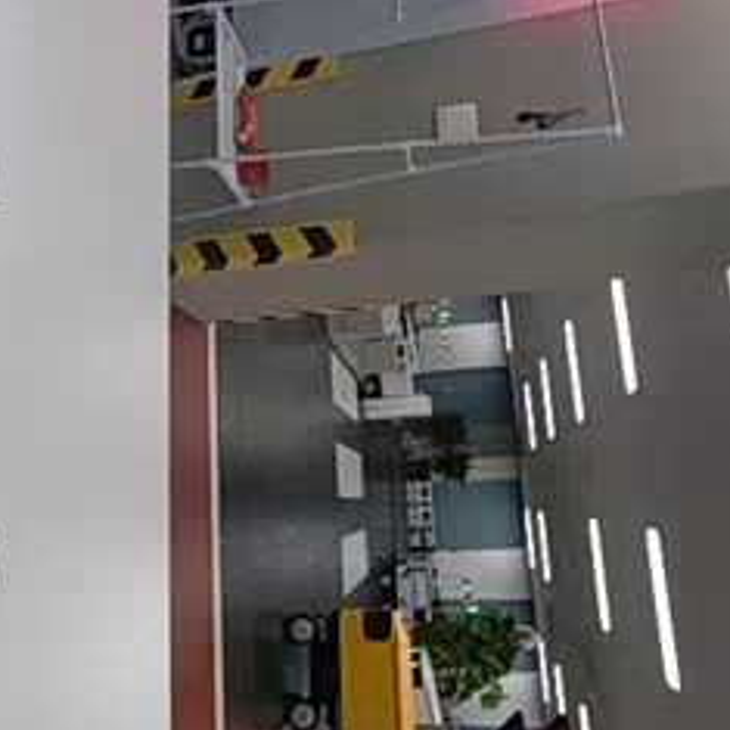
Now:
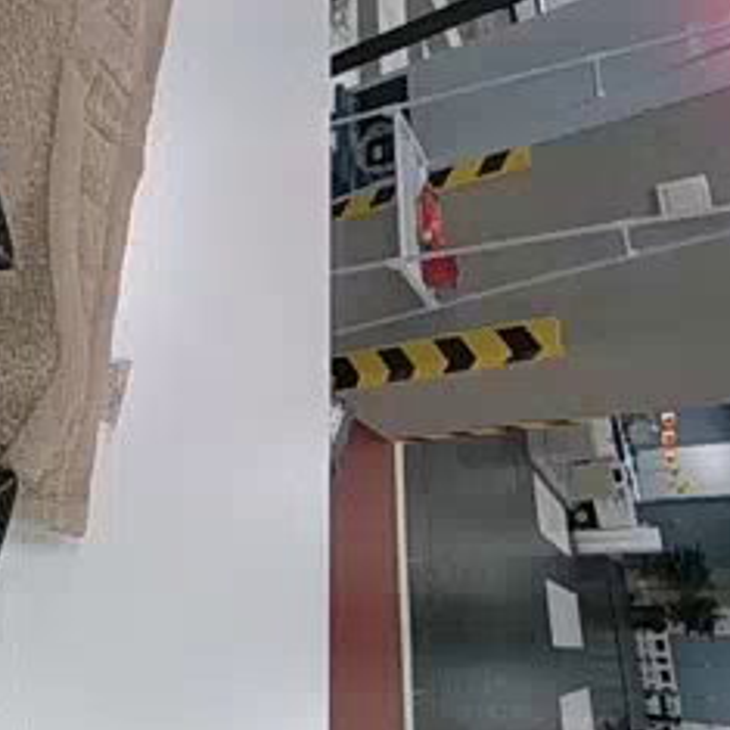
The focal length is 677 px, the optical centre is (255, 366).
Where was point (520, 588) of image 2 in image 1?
[313, 450]
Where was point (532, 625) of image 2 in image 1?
[322, 481]
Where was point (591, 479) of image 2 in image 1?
[379, 355]
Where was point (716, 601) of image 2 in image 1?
[469, 453]
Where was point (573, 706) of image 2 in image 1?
[352, 545]
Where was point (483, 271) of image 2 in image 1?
[290, 176]
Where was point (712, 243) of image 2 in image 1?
[475, 165]
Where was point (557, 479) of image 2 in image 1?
[351, 356]
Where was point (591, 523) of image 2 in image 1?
[377, 393]
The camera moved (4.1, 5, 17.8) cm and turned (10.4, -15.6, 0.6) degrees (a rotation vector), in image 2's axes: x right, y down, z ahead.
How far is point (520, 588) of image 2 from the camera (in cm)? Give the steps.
Match in image 1: (313, 450)
Lens distortion: small
Without the rotation = (313, 450) rotated by (-10.4, 15.6, -0.6) degrees = (517, 588)
Shift in x = 517 − 520 = -3 px, too small to triangulate
Estimated depth ≈ 473.4 cm
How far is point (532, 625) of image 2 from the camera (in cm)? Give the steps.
Match in image 1: (322, 481)
Lens distortion: small
Without the rotation = (322, 481) rotated by (-10.4, 15.6, -0.6) degrees = (530, 625)
Shift in x = 530 − 532 = -2 px, too small to triangulate
Estimated depth ≈ 494.7 cm
